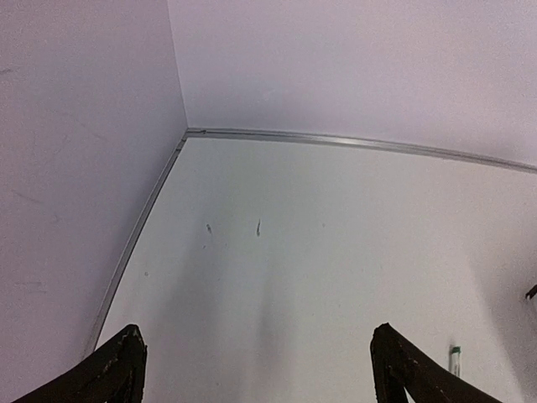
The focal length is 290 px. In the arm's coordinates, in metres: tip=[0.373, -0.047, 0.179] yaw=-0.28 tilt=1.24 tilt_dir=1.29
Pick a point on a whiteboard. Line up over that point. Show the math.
Whiteboard: at (278, 249)
Spot straight below the gripper: (260, 393)
Error right in the picture ≈ 0.022 m
Error up in the picture ≈ 0.166 m
Picture right, in the arm's axes = (cos(yaw), sin(yaw)) = (cos(-0.28), sin(-0.28)) = (0.961, -0.276)
Picture up, in the arm's axes = (-sin(yaw), cos(yaw)) = (0.276, 0.961)
Move = error right × picture right + error up × picture up = 0.022 × (0.961, -0.276) + 0.166 × (0.276, 0.961) = (0.067, 0.153) m
New position = tip + move = (0.373, -0.047) + (0.067, 0.153) = (0.440, 0.106) m
Distance to move = √(0.067² + 0.153²) = 0.167 m
Lined up before moving (within 0.02 m)? 0.167 ≥ 0.02, so no
